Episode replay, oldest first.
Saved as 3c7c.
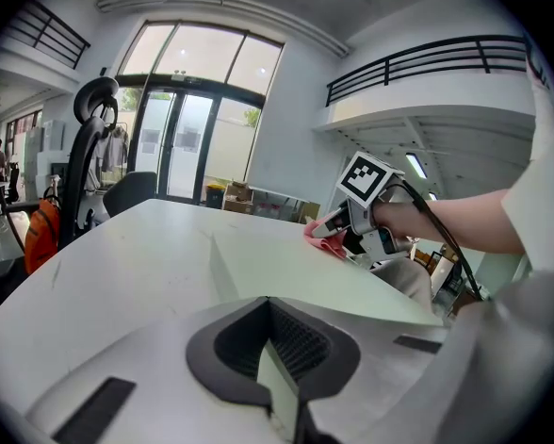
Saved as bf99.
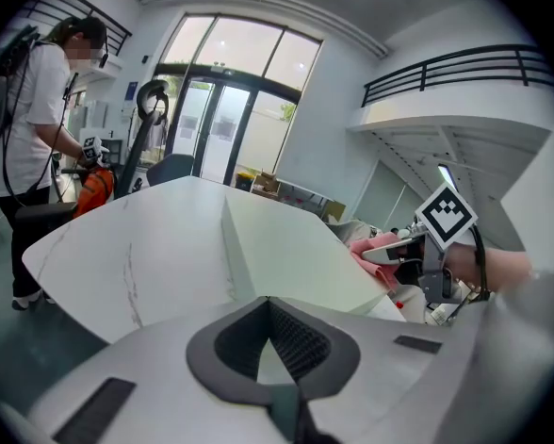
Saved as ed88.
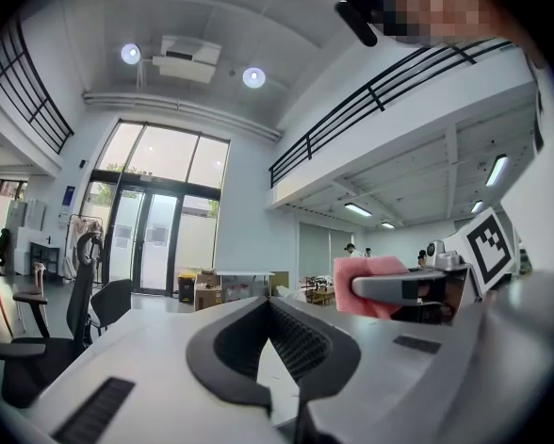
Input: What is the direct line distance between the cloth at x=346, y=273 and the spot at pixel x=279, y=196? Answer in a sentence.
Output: The Euclidean distance from the cloth at x=346, y=273 to the spot at pixel x=279, y=196 measures 10.5 feet.
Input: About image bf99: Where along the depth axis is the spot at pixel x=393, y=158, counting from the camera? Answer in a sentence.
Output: In camera coordinates, the spot at pixel x=393, y=158 has a depth of 10.6 feet.
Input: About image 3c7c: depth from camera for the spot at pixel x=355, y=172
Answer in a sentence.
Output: Looking through the camera, the spot at pixel x=355, y=172 is about 0.6 feet away.
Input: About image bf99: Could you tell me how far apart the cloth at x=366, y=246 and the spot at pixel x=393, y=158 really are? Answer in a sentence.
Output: The distance of the cloth at x=366, y=246 from the spot at pixel x=393, y=158 is about 15.2 feet.
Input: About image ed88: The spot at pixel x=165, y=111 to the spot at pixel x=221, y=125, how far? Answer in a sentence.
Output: In the real scene, the spot at pixel x=165, y=111 and the spot at pixel x=221, y=125 are separated by 5.6 feet, point to point.
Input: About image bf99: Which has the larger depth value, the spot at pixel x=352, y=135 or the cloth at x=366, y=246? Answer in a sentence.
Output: Between the spot at pixel x=352, y=135 and the cloth at x=366, y=246, the more distant from the lens is the spot at pixel x=352, y=135.
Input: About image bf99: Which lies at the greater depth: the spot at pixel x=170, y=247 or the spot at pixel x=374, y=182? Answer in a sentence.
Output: Given the spot at pixel x=170, y=247 and the spot at pixel x=374, y=182, the farther one from the lens is the spot at pixel x=374, y=182.
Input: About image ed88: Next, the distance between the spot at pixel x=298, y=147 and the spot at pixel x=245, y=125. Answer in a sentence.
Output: The vector from the spot at pixel x=298, y=147 to the spot at pixel x=245, y=125 has a length of 5.9 feet.
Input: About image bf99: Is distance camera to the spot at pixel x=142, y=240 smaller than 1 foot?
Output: yes
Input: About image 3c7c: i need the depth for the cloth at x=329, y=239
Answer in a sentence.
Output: From the lens, the cloth at x=329, y=239 is about 0.9 feet away.
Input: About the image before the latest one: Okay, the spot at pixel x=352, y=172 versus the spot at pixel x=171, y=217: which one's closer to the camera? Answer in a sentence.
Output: Checking the spot at pixel x=352, y=172 against the spot at pixel x=171, y=217, the one with less depth is the spot at pixel x=171, y=217.
